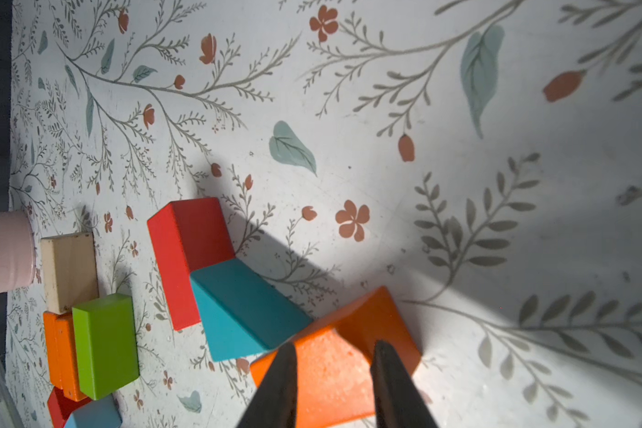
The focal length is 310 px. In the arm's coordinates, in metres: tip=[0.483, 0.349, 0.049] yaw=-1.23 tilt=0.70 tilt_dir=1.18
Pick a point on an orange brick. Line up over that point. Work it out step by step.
Orange brick: at (330, 392)
Where the gripper would land: (349, 353)
Offset right in the image ≈ -0.008 m
Offset up in the image ≈ -0.015 m
Image right, in the arm's axes = (cos(yaw), sin(yaw)) = (cos(-1.23), sin(-1.23)) = (0.334, -0.942)
Image up, in the arm's axes = (-sin(yaw), cos(yaw)) = (0.942, 0.334)
Move = offset right × image right + offset up × image up = -0.008 × (0.334, -0.942) + (-0.015) × (0.942, 0.334) = (-0.017, 0.003) m
Goal = tip + move = (0.483, 0.349) + (-0.017, 0.003) = (0.466, 0.352) m
Distance to move = √((-0.017)² + 0.003²) = 0.017 m
Lined up to begin with (within 0.02 m)? 0.017 < 0.02, so yes
